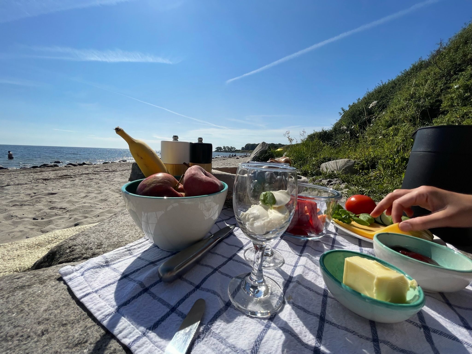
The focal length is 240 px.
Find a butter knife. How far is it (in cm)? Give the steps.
Location: (190, 255)
Edge pixels: (160, 277), (233, 225)
Span in the image = sqrt((233 - 160)^2 + (277 - 225)^2) = 90 px
Physical span: about 11.3 cm
Depth = focal length * physical span / span in the image = 240 * 11.3 / 90 = 30.1 cm
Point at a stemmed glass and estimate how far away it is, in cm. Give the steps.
Location: (262, 229)
Edge pixels: (253, 314), (267, 165)
Span in the image = sqrt((267 - 253)^2 + (314 - 165)^2) = 150 px
Physical span: about 17.5 cm
Depth = focal length * physical span / span in the image = 240 * 17.5 / 150 = 28.0 cm
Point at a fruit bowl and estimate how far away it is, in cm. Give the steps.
Location: (173, 216)
Edge pixels: (128, 210), (215, 220)
Span in the image = sqrt((215 - 128)^2 + (220 - 210)^2) = 88 px
Physical span: about 11.7 cm
Depth = focal length * physical span / span in the image = 240 * 11.7 / 88 = 31.9 cm
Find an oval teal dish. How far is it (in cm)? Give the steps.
Location: (364, 300)
Edge pixels: (319, 264), (412, 315)
Span in the image = sqrt((412 - 319)^2 + (315 - 264)^2) = 106 px
Physical span: about 10.1 cm
Depth = focal length * physical span / span in the image = 240 * 10.1 / 106 = 22.9 cm
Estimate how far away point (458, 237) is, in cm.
46.0
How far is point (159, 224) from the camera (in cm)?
31.1
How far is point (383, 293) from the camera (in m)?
0.228
